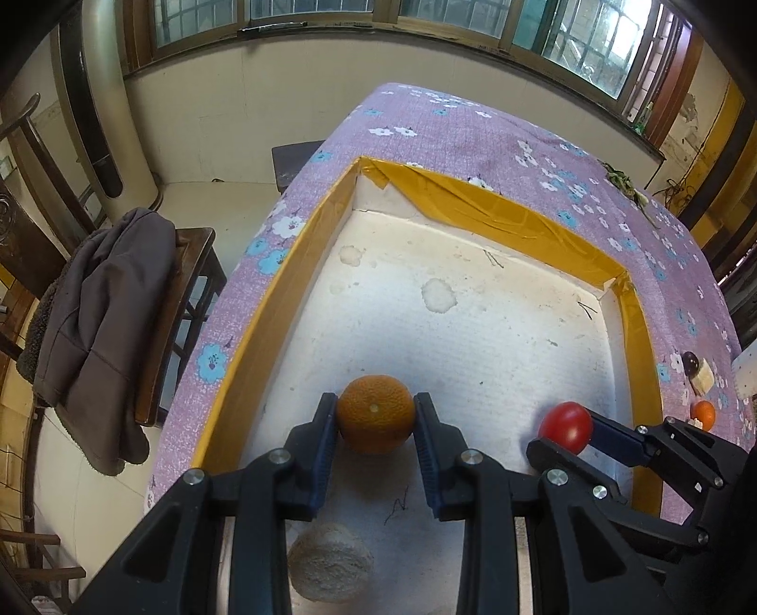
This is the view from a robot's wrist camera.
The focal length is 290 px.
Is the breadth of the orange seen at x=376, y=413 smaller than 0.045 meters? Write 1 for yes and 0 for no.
1
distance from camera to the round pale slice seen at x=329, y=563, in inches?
Depth: 2.8 inches.
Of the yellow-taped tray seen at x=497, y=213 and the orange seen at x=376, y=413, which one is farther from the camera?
The yellow-taped tray sits farther back.
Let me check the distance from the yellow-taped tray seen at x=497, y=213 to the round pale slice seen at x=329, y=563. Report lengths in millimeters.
roughly 209 millimeters
